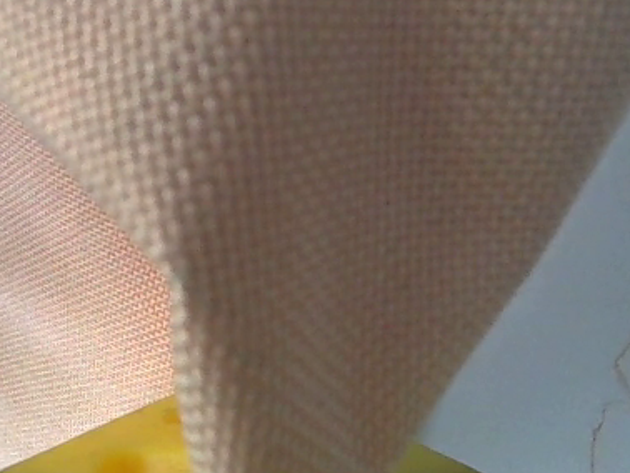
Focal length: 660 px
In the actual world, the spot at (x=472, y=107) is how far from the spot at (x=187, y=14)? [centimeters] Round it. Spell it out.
Three centimetres

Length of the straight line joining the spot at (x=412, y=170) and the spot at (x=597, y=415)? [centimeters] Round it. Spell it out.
Twenty centimetres

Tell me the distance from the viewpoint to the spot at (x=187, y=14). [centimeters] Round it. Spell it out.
Five centimetres

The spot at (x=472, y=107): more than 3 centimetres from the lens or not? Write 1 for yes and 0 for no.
1

